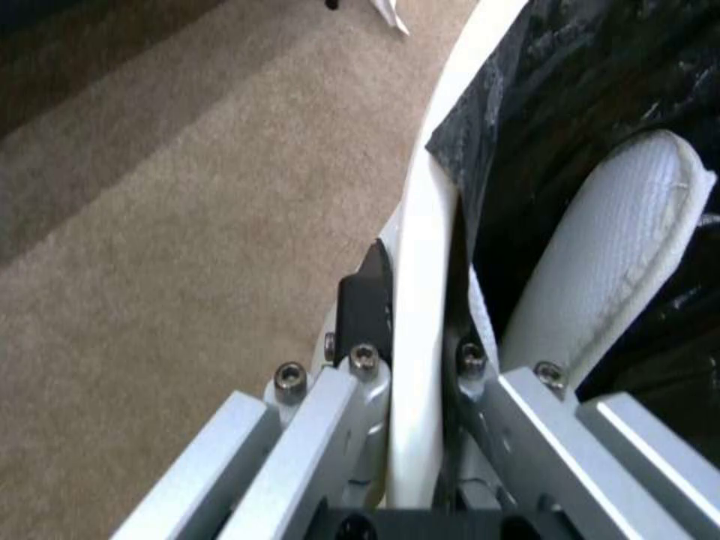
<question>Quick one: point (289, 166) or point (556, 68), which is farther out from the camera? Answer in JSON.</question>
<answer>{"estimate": "point (289, 166)"}</answer>
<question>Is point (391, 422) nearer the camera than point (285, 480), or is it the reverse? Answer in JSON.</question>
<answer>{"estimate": "point (285, 480)"}</answer>
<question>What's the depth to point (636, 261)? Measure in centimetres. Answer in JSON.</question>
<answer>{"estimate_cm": 15.3}</answer>
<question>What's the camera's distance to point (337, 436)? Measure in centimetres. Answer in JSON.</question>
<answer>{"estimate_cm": 7.3}</answer>
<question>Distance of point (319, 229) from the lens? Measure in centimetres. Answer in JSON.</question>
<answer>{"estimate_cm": 50.3}</answer>
